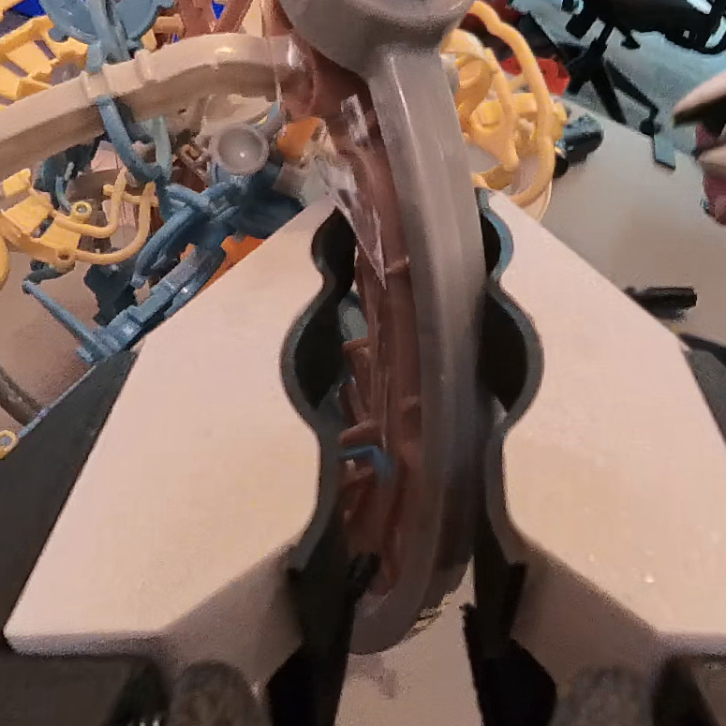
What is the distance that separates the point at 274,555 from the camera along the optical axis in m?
0.073

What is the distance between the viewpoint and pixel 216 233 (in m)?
0.150

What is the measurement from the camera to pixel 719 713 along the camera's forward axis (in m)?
0.059

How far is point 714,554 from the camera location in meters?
0.070

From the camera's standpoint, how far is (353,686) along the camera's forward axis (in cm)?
25.6

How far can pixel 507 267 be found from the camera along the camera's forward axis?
0.107m
